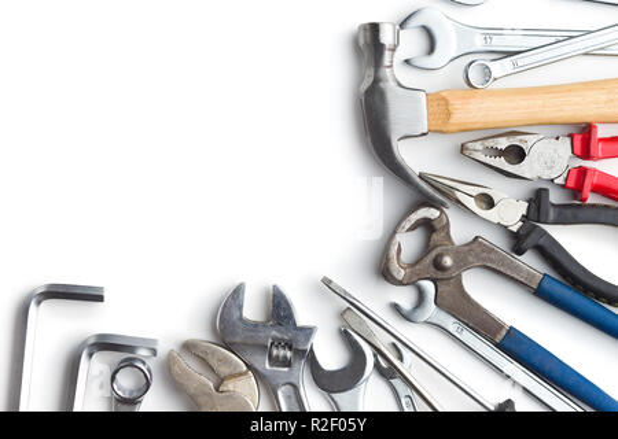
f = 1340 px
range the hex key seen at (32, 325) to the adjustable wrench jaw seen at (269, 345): 150 mm
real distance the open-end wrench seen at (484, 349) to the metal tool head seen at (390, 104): 173 mm
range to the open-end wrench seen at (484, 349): 882 mm
